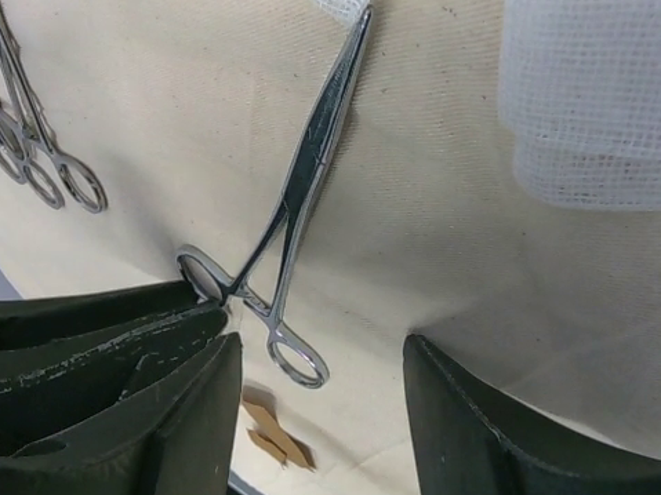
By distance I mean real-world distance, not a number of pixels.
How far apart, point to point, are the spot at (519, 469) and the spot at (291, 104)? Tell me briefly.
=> 8.3 cm
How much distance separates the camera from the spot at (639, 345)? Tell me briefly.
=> Close to 9.7 cm.
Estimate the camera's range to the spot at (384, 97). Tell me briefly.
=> I'd say 9.9 cm.
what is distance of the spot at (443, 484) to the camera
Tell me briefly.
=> It's about 10.0 cm away.
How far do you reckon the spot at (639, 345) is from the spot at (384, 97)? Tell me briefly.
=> approx 6.4 cm
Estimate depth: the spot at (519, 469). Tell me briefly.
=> 6.3 cm from the camera.
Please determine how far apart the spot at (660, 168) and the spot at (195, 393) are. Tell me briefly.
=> It's about 8.3 cm.
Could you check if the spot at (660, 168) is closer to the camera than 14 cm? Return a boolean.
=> true
